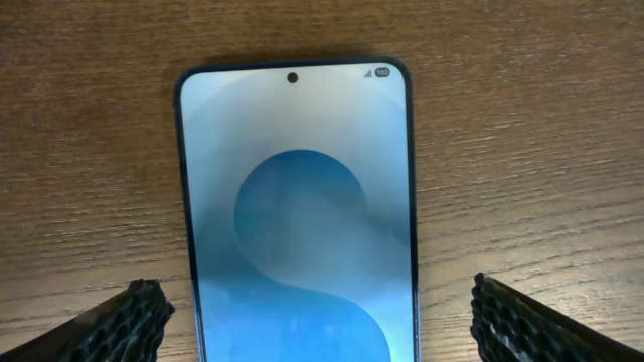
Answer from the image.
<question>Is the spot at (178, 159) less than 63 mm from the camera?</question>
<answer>No</answer>
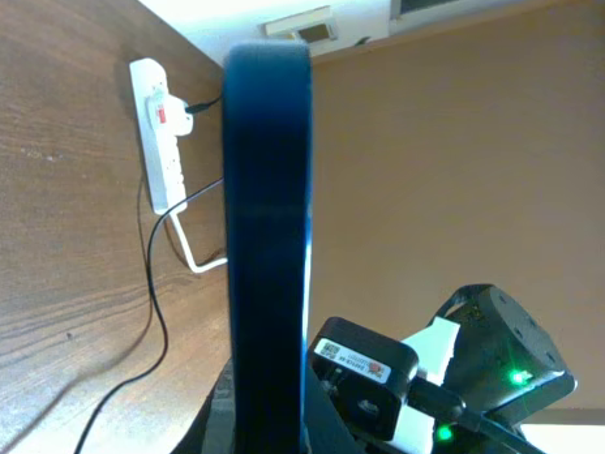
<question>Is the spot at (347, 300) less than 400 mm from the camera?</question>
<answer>No</answer>
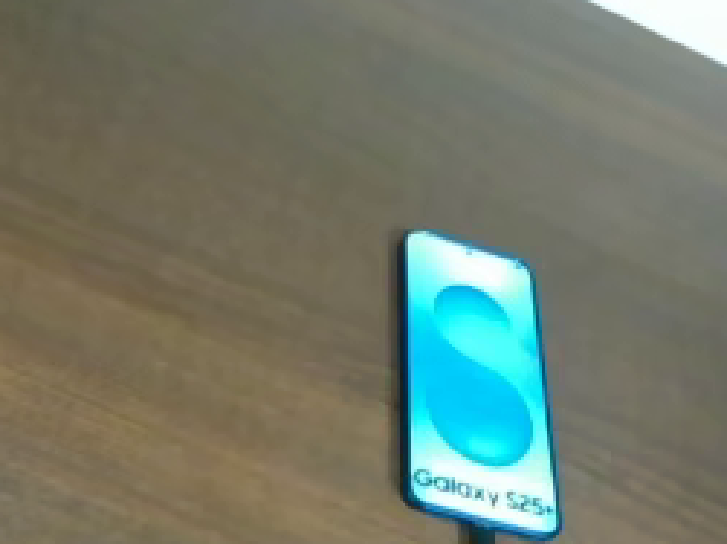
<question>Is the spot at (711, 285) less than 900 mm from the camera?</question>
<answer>Yes</answer>
